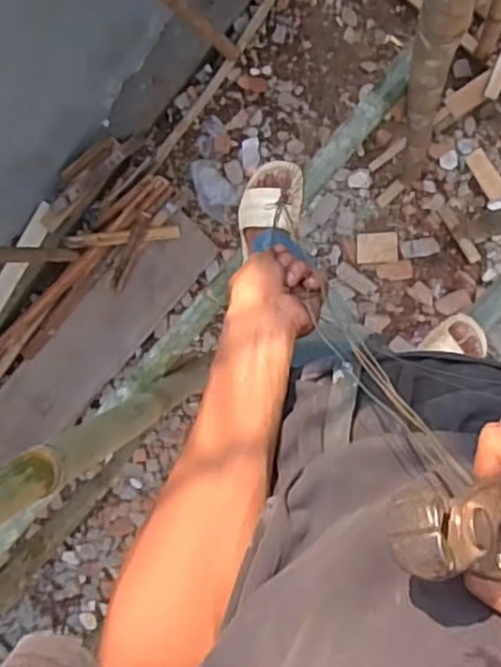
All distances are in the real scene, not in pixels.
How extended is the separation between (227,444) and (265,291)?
0.431 feet

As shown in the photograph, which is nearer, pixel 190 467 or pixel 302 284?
pixel 190 467

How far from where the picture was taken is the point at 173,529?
1.340 feet

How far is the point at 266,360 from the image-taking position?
491 millimetres

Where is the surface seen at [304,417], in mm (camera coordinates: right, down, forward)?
(38, 57, 476)

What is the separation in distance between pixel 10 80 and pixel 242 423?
7.470ft

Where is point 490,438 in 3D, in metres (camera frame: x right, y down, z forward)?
(0.096, 0.042, 0.270)

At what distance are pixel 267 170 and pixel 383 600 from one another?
1117 mm

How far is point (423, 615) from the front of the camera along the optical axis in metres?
0.26

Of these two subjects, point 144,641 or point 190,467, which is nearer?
point 144,641

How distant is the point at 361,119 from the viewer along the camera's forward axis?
1.25 m

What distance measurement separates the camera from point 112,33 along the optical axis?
2547mm

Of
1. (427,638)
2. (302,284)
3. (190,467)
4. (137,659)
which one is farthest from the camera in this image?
(302,284)

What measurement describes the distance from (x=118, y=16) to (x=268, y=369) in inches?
95.74

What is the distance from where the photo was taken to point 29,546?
2.03m

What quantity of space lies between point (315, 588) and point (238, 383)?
20.7 cm

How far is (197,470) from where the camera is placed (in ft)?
1.43

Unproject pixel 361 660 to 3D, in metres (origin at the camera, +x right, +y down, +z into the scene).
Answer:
(0.037, 0.106, 0.232)

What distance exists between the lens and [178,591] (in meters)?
0.39

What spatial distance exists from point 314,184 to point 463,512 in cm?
113.4

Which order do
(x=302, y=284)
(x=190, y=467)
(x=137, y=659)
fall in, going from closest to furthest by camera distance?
1. (x=137, y=659)
2. (x=190, y=467)
3. (x=302, y=284)

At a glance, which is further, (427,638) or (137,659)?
(137,659)

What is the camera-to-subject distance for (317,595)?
0.910ft
